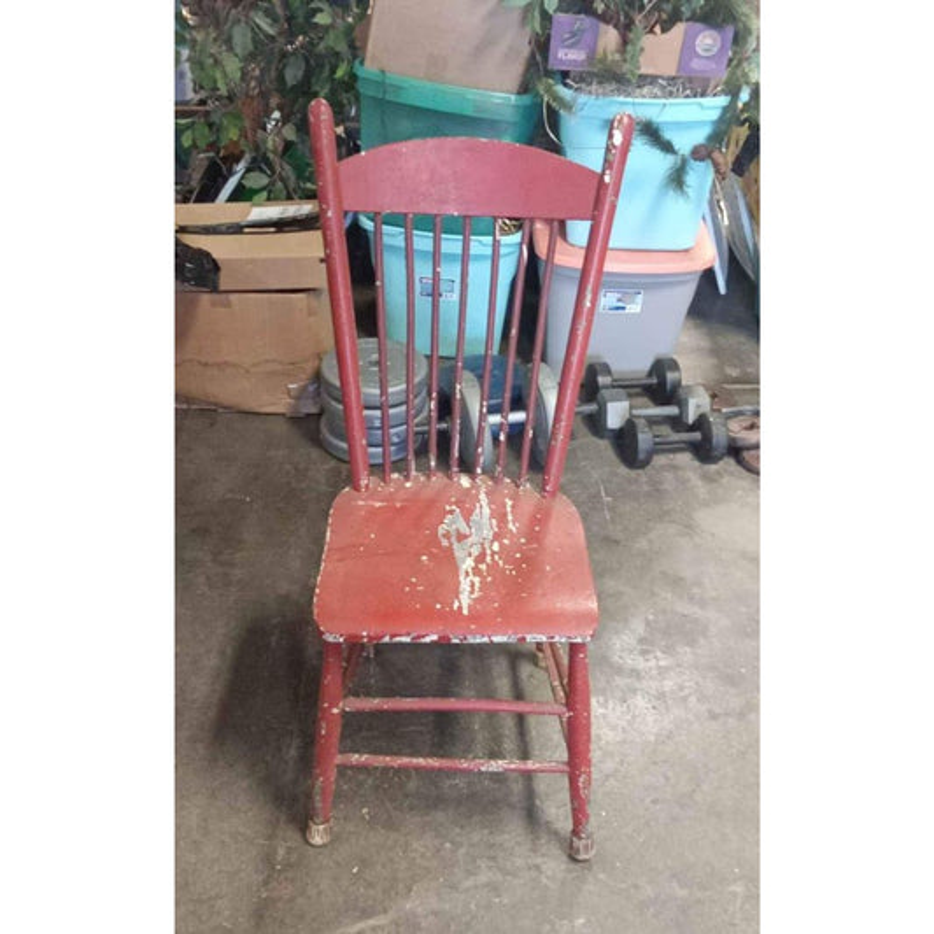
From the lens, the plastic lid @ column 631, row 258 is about 2.9 m away.
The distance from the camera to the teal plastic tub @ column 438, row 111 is 2.8 m.
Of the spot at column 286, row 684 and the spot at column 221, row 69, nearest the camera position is the spot at column 286, row 684.
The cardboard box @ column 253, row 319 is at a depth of 2.9 m.
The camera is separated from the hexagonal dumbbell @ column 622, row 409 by 3.0 m.
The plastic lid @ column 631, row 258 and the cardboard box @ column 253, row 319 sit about 0.9 m from each other.
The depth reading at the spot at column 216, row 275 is 2.8 m.
